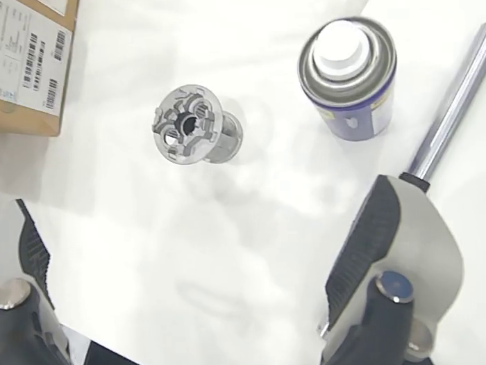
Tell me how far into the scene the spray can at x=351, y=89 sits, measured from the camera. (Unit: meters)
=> 0.153 meters
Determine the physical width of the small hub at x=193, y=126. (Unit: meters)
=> 0.072 meters
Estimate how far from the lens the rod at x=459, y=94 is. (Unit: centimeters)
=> 20.6 centimeters
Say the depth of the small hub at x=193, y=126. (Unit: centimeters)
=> 24.0 centimeters
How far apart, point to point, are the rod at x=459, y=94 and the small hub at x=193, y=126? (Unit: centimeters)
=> 17.4 centimeters
